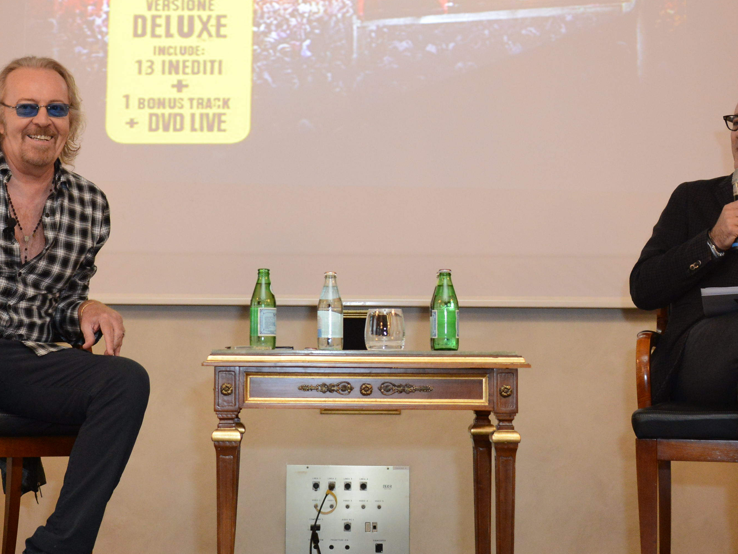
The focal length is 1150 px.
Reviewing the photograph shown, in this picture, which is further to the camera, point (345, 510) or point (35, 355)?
point (345, 510)

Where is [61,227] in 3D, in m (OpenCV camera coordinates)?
(-0.72, -0.12, 2.66)

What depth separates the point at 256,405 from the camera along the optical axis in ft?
7.69

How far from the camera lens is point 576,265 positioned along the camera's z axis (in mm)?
3900

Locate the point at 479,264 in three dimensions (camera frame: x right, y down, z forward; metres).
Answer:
(0.37, -0.04, 3.88)

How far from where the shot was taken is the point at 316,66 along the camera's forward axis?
3905 mm

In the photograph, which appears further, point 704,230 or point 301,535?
point 301,535

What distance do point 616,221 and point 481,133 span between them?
21.0 inches

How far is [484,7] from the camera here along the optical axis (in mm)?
3933

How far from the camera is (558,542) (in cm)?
390

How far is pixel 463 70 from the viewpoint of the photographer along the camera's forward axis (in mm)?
3912

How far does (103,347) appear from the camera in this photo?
3021mm

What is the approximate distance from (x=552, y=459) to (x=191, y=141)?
161 centimetres

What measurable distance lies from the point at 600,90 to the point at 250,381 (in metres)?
2.05

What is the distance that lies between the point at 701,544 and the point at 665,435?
1321 mm

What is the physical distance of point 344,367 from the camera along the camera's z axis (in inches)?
91.5

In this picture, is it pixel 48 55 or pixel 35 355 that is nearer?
pixel 35 355

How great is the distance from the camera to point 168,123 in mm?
3879

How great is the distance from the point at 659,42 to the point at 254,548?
2.16 meters

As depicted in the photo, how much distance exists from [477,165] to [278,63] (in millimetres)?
762

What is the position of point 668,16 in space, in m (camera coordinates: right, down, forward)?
(1.01, -0.88, 3.92)
